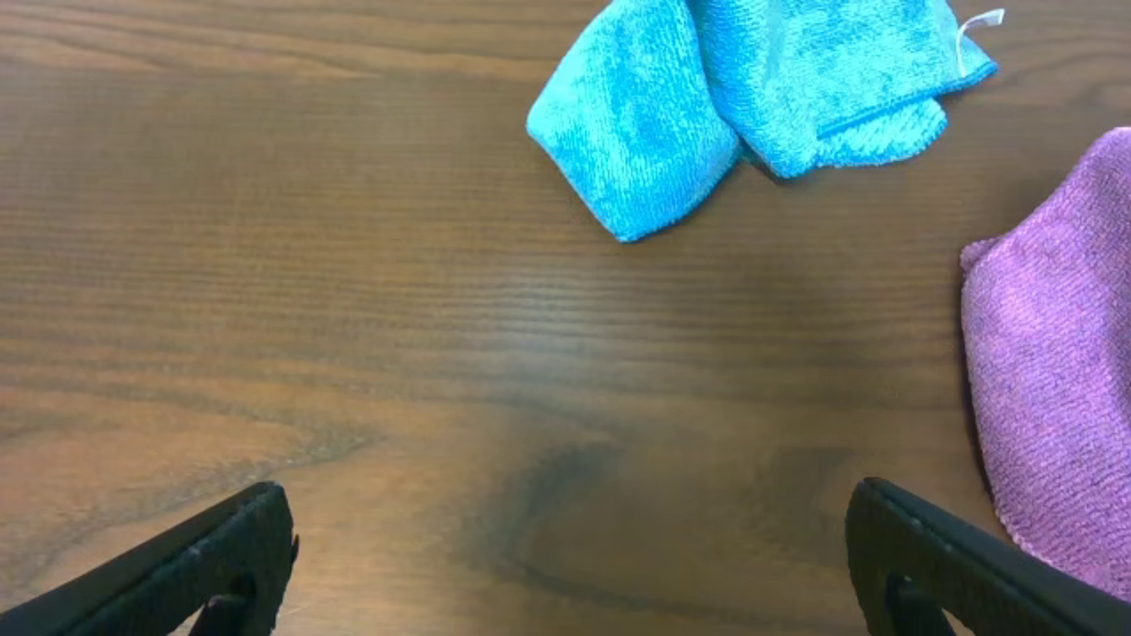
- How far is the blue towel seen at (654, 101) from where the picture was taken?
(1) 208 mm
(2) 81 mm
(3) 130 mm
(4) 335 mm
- 1
